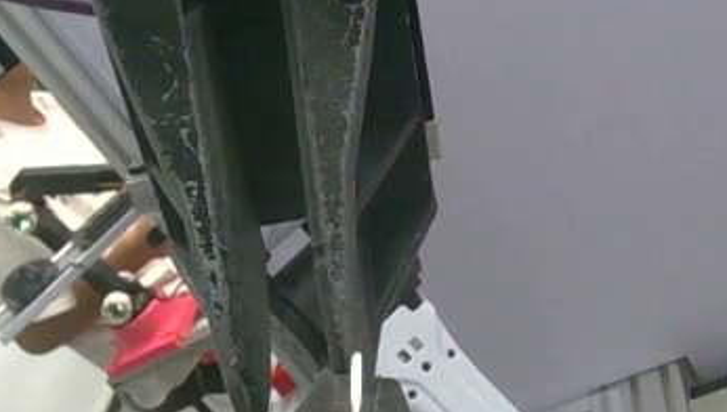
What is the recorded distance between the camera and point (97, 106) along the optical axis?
0.732 m

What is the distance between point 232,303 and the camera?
167 millimetres

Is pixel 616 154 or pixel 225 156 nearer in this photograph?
pixel 225 156

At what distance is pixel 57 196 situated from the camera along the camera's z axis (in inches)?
56.68

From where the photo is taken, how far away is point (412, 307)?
537mm

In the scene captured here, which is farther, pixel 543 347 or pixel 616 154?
pixel 543 347

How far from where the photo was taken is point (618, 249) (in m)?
0.780

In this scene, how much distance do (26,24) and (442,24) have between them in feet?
1.028

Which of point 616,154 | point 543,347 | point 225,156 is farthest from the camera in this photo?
point 543,347

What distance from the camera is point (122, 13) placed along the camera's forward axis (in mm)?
179

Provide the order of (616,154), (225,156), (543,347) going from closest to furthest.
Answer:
1. (225,156)
2. (616,154)
3. (543,347)

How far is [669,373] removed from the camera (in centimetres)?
83.4

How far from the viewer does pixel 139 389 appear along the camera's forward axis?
156.4 cm

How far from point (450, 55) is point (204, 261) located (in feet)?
1.858

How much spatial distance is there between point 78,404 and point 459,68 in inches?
108.35

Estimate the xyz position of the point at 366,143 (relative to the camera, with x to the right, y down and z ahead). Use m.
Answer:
(0.001, -0.013, 0.191)

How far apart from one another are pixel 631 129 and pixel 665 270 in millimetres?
141

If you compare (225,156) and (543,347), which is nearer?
(225,156)

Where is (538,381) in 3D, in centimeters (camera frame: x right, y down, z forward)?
(17.1, 17.0, 86.8)

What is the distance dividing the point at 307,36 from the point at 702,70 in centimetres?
58.5

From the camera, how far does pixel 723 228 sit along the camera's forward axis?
2.473ft

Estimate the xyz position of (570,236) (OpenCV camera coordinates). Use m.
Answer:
(0.179, 0.027, 0.781)

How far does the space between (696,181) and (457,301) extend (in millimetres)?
235
